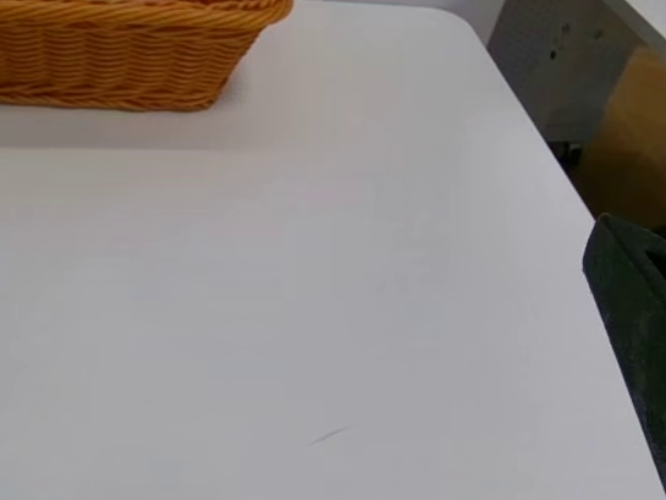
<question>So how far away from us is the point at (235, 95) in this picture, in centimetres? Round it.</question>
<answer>About 53 cm</answer>
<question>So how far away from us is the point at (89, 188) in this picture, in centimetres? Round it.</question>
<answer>About 43 cm</answer>
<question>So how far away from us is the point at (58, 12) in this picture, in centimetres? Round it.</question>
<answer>About 41 cm</answer>
